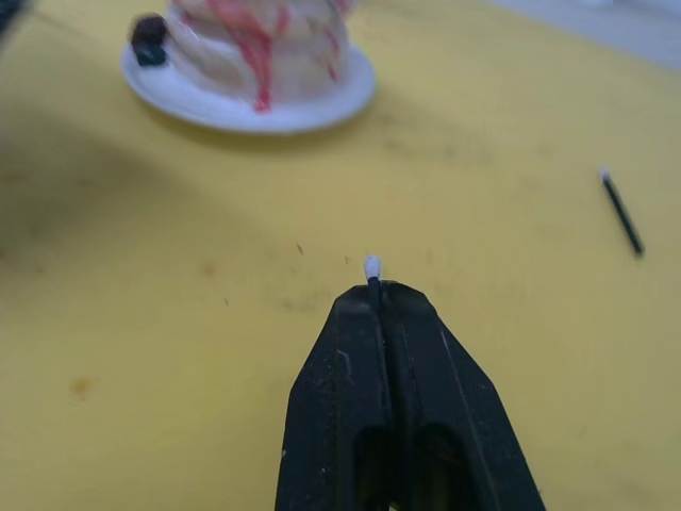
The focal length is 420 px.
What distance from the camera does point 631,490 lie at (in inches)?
4.31

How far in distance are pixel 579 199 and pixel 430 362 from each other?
166mm

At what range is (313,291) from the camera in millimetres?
137

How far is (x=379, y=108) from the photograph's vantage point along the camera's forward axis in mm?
221

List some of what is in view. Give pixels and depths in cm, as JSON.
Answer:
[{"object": "cake", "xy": [265, 43], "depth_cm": 16.4}]

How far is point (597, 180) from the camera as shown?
20.7 centimetres

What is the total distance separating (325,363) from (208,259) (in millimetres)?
82

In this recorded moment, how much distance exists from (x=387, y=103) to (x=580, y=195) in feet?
0.35

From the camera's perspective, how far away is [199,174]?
0.545 ft

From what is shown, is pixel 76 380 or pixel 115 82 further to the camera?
pixel 115 82

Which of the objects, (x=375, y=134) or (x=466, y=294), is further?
(x=375, y=134)

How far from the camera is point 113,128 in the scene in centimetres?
17.6

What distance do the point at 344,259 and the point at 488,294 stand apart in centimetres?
5.3

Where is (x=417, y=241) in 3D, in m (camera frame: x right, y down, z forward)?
(0.030, -0.004, 0.159)

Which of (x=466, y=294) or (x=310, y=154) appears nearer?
(x=466, y=294)

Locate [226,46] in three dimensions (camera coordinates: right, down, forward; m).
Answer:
(-0.045, -0.084, 0.168)

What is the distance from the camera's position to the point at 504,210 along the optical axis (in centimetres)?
18.0

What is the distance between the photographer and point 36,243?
130 millimetres
